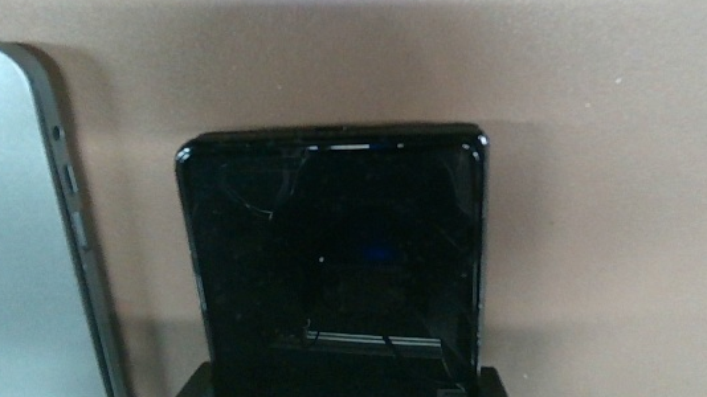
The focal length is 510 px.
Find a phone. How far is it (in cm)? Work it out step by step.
Pixel: (338, 236)
Edges: (204, 321), (480, 318)
Apparent span = √((480 - 204)² + (321 - 318)²) = 276 px
True span ≈ 7.1 cm
Distance from the camera = focal length · true span / apparent span = 510 · 7.1 / 276 = 13.1 cm
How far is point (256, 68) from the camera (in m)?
0.12
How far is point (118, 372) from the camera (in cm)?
15.2
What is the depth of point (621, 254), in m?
0.14
